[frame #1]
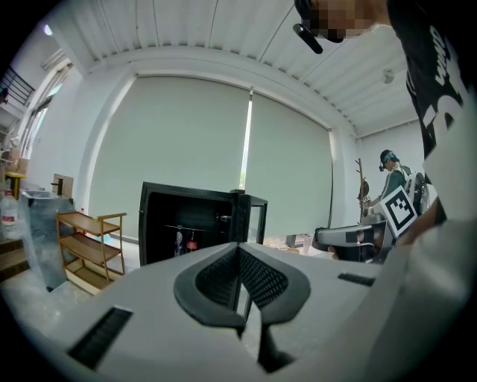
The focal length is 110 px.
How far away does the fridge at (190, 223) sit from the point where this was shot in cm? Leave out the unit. 67.9
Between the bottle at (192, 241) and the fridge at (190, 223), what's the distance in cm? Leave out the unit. 13.0
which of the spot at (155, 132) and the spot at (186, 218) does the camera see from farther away spot at (155, 132)
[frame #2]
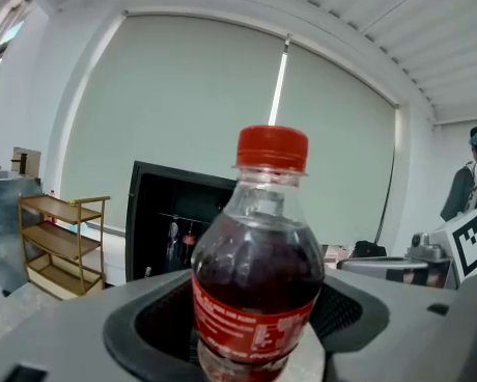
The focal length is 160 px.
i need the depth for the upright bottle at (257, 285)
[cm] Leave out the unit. 7.3
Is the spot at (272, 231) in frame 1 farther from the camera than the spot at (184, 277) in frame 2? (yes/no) yes
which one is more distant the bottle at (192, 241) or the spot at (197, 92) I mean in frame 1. spot at (197, 92)
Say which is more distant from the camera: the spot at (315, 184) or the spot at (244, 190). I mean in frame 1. spot at (315, 184)
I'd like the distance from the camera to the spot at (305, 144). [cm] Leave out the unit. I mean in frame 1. 161.2
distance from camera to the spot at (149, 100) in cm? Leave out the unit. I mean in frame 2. 113.0
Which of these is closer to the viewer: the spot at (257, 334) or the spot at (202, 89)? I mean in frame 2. spot at (257, 334)
